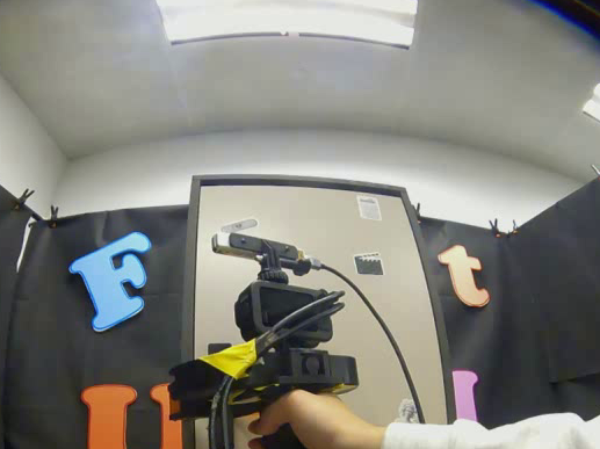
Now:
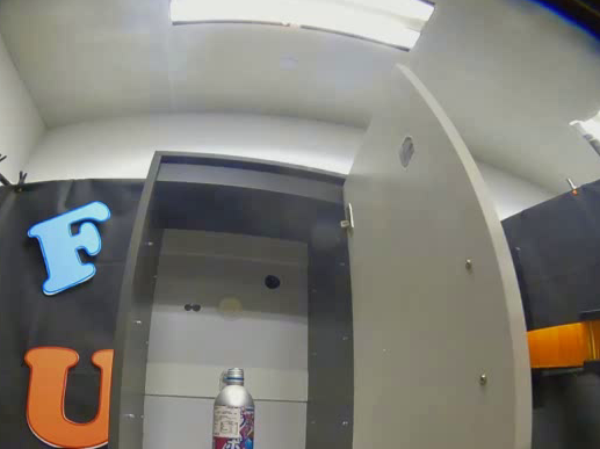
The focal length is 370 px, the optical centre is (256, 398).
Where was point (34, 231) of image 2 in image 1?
[75, 266]
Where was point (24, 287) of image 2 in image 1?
[73, 324]
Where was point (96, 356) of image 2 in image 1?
[154, 391]
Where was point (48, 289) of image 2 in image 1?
[97, 325]
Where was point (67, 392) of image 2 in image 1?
[128, 429]
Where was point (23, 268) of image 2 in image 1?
[70, 305]
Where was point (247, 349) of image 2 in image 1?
hidden
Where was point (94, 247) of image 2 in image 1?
[139, 280]
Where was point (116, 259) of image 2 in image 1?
[164, 290]
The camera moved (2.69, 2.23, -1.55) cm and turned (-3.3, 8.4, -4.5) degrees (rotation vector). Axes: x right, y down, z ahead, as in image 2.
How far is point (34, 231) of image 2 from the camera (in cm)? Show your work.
In image 1: (75, 266)
Lens distortion: too large to triangulate
Estimated depth ≈ 87.5 cm
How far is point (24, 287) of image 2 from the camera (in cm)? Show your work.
In image 1: (73, 324)
Lens distortion: too large to triangulate
Estimated depth ≈ 85.7 cm
